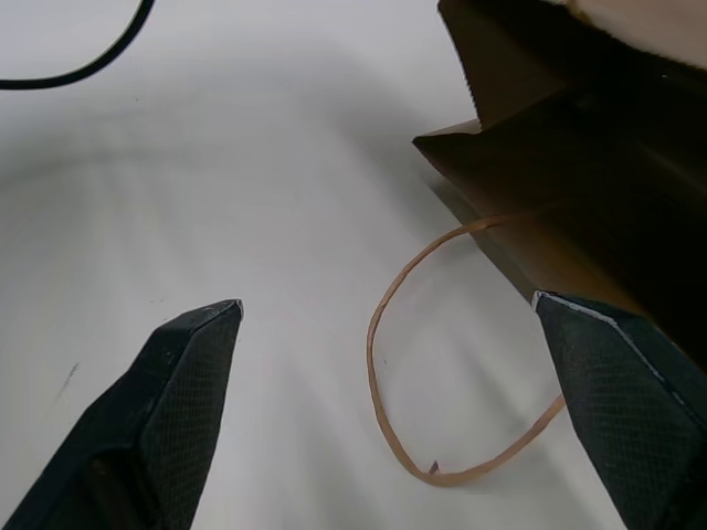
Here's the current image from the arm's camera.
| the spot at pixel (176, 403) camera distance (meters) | 0.07 |
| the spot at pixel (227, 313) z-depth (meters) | 0.09 |
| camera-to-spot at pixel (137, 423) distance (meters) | 0.06 |
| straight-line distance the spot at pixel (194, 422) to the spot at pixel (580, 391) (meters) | 0.07 |
